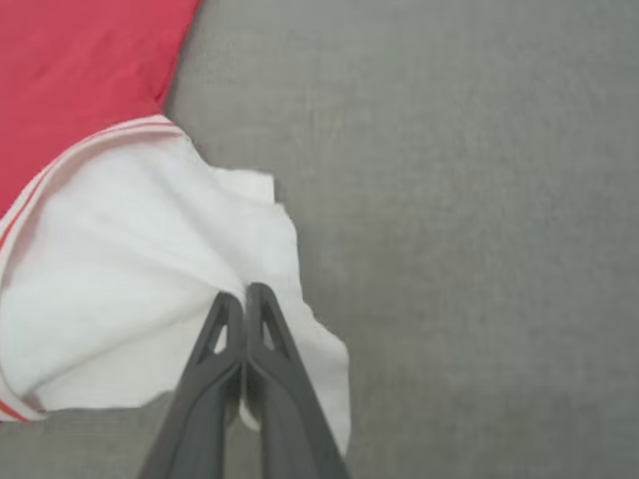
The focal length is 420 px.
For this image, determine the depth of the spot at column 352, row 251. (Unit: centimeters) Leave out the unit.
19.7
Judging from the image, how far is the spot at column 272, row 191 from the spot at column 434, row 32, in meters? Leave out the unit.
0.157
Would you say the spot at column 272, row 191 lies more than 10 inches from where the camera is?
No
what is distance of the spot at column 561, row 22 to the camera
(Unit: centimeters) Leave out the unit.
27.9
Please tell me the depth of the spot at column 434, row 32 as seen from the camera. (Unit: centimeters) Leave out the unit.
26.9
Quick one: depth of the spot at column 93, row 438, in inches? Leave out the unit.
6.5
